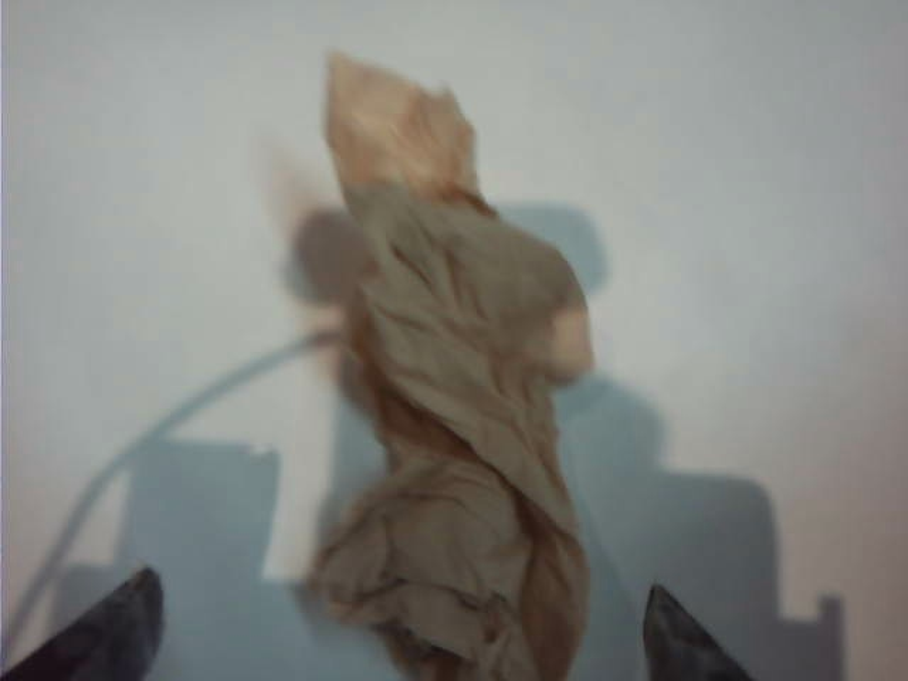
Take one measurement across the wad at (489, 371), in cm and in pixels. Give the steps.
Physical span ≈ 6.3 cm
Edge pixels: (337, 365), (580, 376)
Apparent span = √((580 - 337)² + (376 - 365)²) = 243 px
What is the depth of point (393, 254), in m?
0.137
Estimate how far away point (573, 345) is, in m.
0.160
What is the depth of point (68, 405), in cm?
17.4
